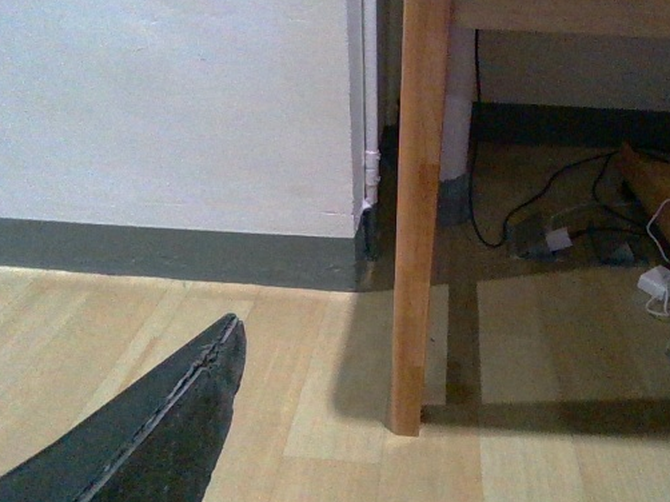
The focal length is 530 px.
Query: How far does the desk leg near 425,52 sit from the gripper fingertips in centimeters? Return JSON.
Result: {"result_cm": 35.9}
